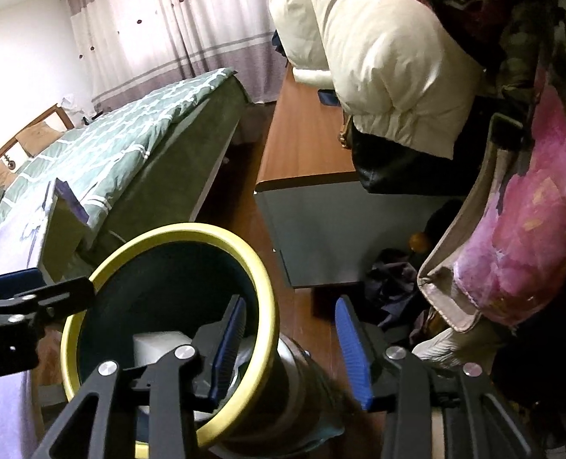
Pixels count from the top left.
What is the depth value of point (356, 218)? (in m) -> 0.561 meters.
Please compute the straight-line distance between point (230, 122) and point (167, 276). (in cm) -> 149.0 centimeters.
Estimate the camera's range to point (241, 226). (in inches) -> 52.8 inches.
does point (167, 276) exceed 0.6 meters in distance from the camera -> No.
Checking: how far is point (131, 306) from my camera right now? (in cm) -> 26.9 centimeters.
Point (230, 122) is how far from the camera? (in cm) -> 156.3 centimeters.
